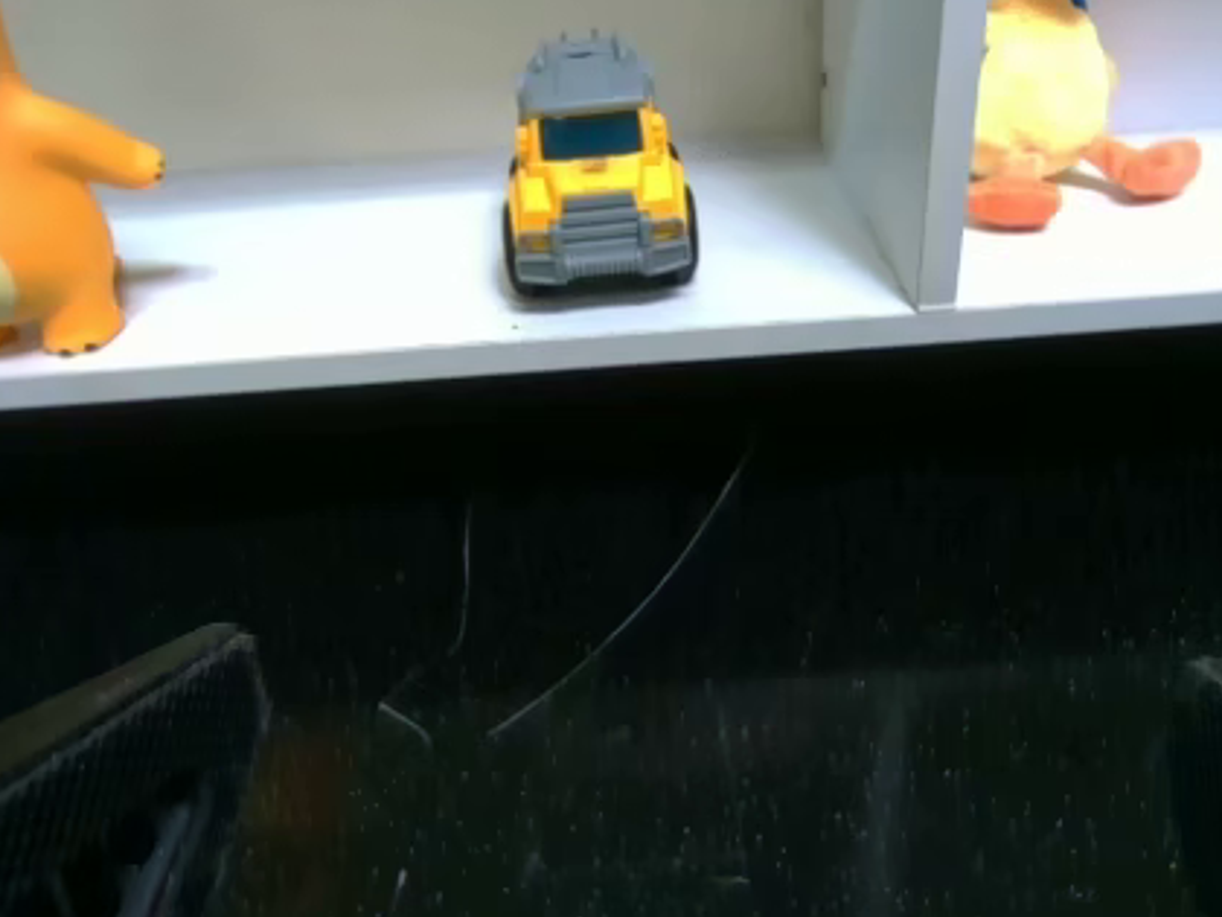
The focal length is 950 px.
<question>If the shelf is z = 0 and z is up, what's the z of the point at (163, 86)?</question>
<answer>Approximately 0.040 m</answer>
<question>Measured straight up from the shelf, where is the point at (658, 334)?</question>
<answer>Approximately 0.000 m</answer>
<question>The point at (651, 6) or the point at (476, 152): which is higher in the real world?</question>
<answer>The point at (651, 6)</answer>
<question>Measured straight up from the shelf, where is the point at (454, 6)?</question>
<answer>Approximately 0.065 m</answer>
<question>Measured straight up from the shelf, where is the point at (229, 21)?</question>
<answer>Approximately 0.066 m</answer>
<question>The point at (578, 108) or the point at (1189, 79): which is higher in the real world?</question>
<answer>The point at (578, 108)</answer>
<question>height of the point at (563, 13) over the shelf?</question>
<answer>Approximately 0.058 m</answer>
